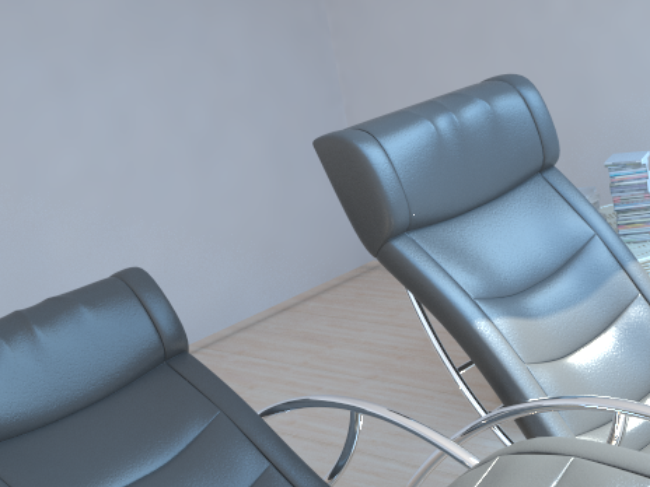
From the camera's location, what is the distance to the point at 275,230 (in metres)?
5.96

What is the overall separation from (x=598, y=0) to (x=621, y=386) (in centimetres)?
229

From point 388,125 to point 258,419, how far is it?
802mm

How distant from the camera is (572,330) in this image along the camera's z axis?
3159mm

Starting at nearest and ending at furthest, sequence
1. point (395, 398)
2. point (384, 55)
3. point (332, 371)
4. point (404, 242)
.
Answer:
point (404, 242)
point (395, 398)
point (332, 371)
point (384, 55)

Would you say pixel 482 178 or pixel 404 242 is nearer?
pixel 404 242

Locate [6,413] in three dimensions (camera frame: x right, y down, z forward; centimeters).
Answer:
(-74, 40, 299)

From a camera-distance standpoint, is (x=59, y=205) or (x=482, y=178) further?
(x=59, y=205)

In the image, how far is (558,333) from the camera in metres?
3.13

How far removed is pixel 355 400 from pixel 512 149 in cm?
87

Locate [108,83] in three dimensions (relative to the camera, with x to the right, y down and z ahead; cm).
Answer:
(-91, -68, 529)

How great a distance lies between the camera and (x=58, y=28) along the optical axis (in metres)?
5.11

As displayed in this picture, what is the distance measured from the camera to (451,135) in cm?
321

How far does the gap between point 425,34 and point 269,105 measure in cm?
82

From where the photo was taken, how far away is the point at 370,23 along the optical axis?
5.90m

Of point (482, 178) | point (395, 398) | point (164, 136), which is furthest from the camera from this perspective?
point (164, 136)

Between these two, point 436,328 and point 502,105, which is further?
point 436,328

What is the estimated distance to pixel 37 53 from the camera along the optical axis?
5051mm

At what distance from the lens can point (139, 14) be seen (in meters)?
5.36

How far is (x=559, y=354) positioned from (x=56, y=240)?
2683mm

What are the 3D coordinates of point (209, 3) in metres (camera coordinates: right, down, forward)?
(-0.52, -1.09, 5.61)

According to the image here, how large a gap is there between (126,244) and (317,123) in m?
1.22

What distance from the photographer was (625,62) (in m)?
4.93
